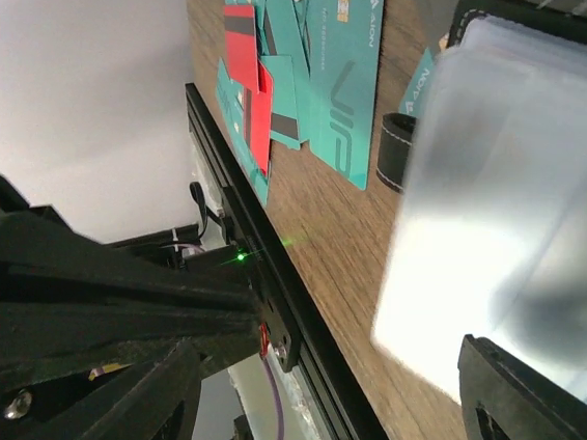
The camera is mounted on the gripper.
When packing items in order from the camera's right side to its left side, would the gripper be packed after the red card @ 238,17?
A: no
B: yes
-> A: no
A sideways reach starts at the teal card @ 411,106 and ends at the red card @ 238,17. Which image direction is that, left or right?
A: left
B: right
-> A: left
Which direction, left or right, would you tug the teal card @ 411,106 to get it farther from the middle of the image?
A: right
B: left
-> A: right
